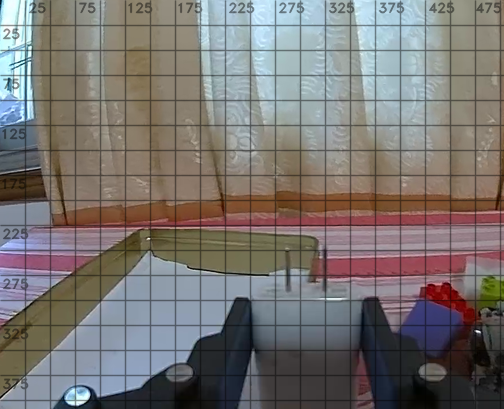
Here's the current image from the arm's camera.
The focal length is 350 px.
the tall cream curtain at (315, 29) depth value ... 47.6 centimetres
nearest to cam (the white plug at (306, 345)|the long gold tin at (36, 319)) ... the white plug
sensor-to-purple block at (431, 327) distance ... 21.1 centimetres
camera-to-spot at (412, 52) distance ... 47.5 centimetres
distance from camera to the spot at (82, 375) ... 20.6 centimetres
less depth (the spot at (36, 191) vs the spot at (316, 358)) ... the spot at (316, 358)
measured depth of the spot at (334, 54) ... 47.7 centimetres
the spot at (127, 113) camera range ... 52.6 centimetres
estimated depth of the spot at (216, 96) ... 50.3 centimetres
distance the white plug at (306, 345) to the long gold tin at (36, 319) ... 21.9 centimetres
